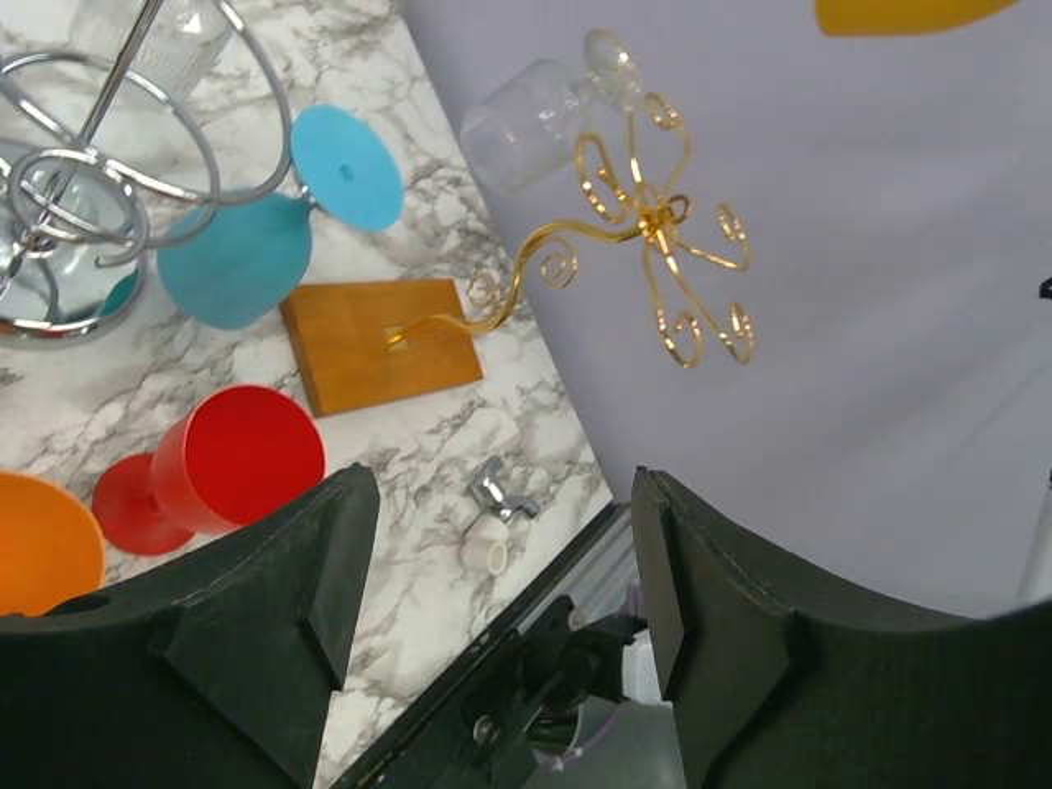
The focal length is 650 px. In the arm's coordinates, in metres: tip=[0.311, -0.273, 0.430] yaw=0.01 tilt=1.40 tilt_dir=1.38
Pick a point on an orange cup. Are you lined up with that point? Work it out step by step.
Orange cup: at (53, 554)
Going straight down, the gripper lands at: (38, 620)
Offset right in the picture ≈ -0.027 m (measured in the arm's xy plane; from this camera angle, the point appears right of the landing spot)
Offset up in the picture ≈ 0.018 m
Picture right, in the arm's axes = (cos(yaw), sin(yaw)) = (cos(0.01), sin(0.01)) = (1.000, 0.010)
Picture up, in the arm's axes = (-sin(yaw), cos(yaw)) = (-0.010, 1.000)
Move = offset right × picture right + offset up × picture up = -0.027 × (1.000, 0.010) + 0.018 × (-0.010, 1.000) = (-0.027, 0.018) m
New position = tip + move = (0.311, -0.273) + (-0.027, 0.018) = (0.284, -0.255) m
Length of the move = √((-0.027)² + 0.018²) = 0.032 m
Lined up (within 0.02 m)? 0.032 ≥ 0.02, so no
